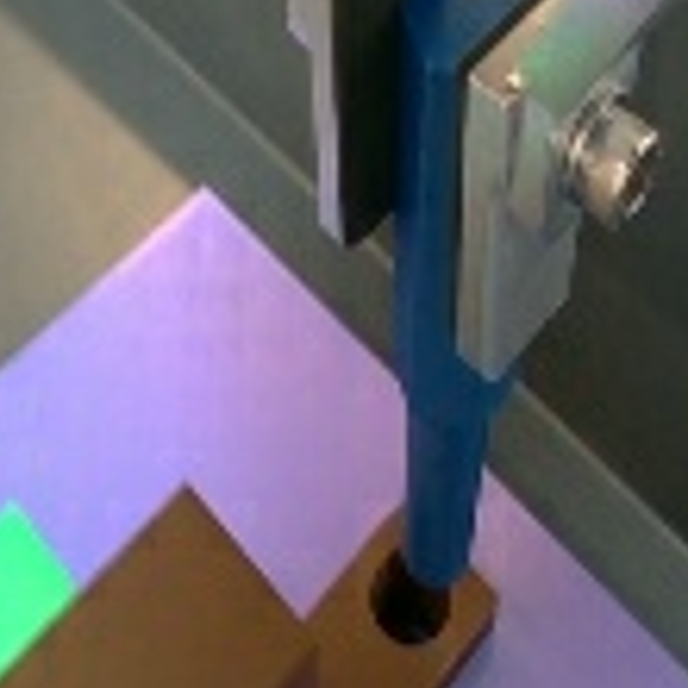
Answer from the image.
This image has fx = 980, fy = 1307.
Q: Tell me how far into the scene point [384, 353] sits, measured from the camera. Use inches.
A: About 13.3 inches.
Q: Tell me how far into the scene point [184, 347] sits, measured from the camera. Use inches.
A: About 10.6 inches.
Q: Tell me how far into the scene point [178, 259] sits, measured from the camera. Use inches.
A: About 11.2 inches.
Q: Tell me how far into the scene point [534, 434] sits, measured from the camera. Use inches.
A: About 12.7 inches.
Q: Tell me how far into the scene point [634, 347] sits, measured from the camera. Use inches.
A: About 11.8 inches.
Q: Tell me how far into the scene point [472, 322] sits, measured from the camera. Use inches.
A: About 5.8 inches.
